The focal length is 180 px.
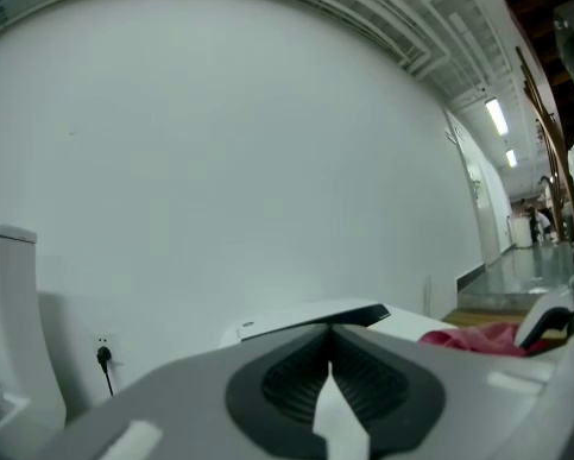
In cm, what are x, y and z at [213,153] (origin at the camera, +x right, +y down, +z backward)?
(-22.1, -22.1, -50.9)

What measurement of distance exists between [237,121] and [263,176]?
8.50 inches

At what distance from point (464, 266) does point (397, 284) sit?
89.2cm

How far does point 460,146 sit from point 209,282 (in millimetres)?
2686

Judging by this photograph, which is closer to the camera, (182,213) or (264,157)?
(182,213)

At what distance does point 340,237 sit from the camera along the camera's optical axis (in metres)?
0.593

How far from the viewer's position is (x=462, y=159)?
4.470 ft

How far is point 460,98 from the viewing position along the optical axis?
1.493 meters

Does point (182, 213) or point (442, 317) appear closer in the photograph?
point (182, 213)

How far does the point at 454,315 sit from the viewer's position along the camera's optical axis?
0.744 m

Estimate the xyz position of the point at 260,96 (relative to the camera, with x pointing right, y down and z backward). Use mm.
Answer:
(-117, -498, -602)

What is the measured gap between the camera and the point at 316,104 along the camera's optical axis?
0.690 metres

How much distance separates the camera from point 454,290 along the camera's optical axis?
826mm

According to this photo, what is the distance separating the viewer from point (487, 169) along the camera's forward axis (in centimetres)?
200.4

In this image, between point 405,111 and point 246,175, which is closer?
point 246,175

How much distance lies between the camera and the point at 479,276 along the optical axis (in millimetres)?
1054

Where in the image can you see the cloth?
(481,339)

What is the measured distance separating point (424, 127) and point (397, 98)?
1.145ft
